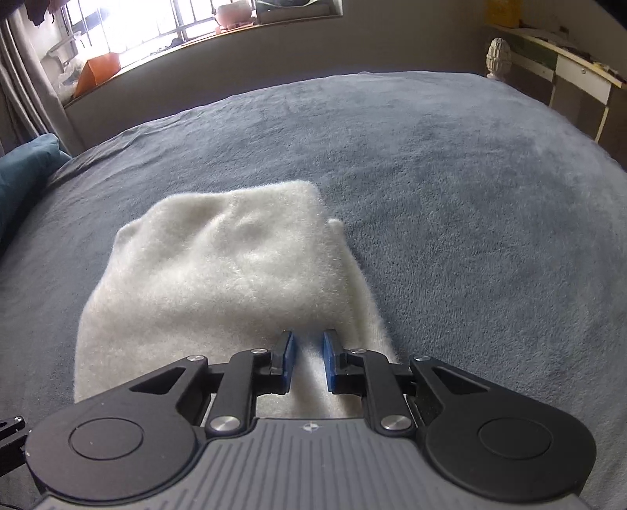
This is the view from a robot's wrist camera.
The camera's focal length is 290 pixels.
Tell me the distance from the camera to the spot at pixel column 199, row 475.
A: 0.040 metres
B: 0.156 metres
C: 0.079 metres
D: 0.309 metres
A

What's the straight distance from the spot at pixel column 98, row 169 over to the spot at pixel column 303, row 177?
A: 0.498 metres
B: 1.035 metres
C: 0.239 metres
A

Where along the depth axis is the spot at pixel column 152, row 72, counting from the camera?
A: 0.492 metres
B: 0.917 metres
B

For my depth test, please say which of the spot at pixel column 314, row 136 and the spot at pixel column 98, row 169 is the farther object.
A: the spot at pixel column 314, row 136
B: the spot at pixel column 98, row 169
B

Work out how far the spot at pixel column 405, row 93 is from the camera's viewpoint.
A: 0.469 metres
B: 0.082 metres
C: 0.147 metres
D: 0.263 metres
A

